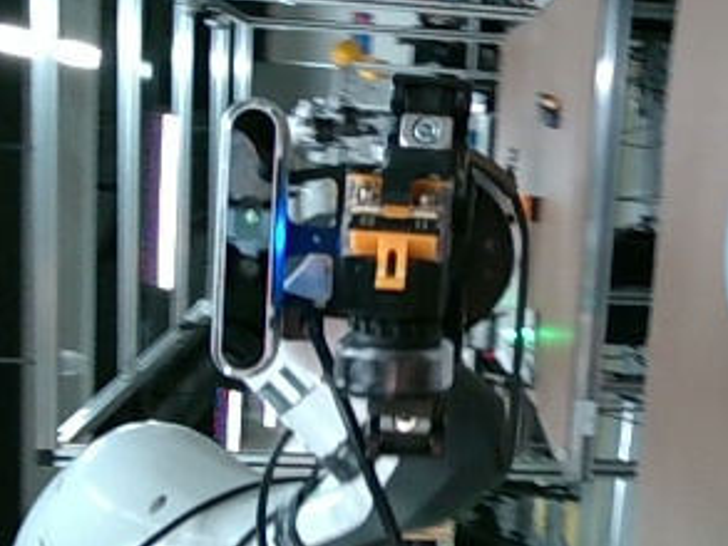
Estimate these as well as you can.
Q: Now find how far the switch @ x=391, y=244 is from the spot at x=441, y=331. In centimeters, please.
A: Around 4.1 centimeters, point to point.
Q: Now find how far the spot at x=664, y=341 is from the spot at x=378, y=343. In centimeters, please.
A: Around 113.8 centimeters, point to point.
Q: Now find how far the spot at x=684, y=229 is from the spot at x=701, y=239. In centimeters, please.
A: Around 8.9 centimeters, point to point.
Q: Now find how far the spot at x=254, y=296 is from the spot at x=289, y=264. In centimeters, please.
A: Around 2.3 centimeters, point to point.
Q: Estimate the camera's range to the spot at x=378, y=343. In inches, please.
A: I'd estimate 14.5 inches.
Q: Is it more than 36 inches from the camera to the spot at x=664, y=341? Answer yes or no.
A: Yes
